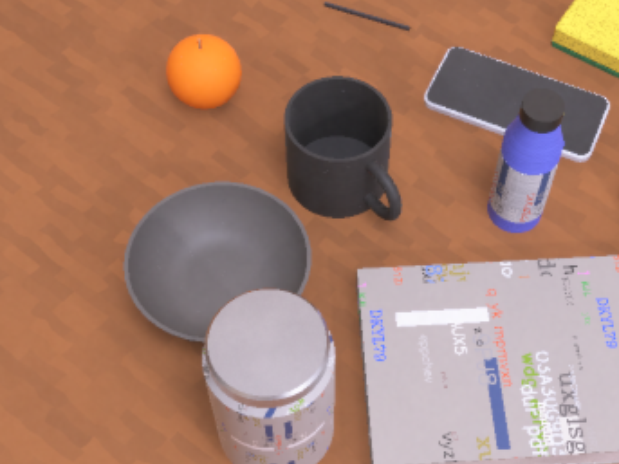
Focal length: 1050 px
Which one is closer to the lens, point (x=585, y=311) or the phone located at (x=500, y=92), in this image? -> point (x=585, y=311)
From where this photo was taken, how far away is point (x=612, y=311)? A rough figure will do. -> 75 cm
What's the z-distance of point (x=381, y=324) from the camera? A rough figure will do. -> 75 cm
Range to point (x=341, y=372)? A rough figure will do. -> 76 cm
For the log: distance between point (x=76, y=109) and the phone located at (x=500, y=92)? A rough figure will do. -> 35 cm
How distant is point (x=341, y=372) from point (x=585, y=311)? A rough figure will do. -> 18 cm
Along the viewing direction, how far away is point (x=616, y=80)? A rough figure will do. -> 90 cm
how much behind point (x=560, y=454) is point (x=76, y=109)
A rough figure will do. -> 19 cm
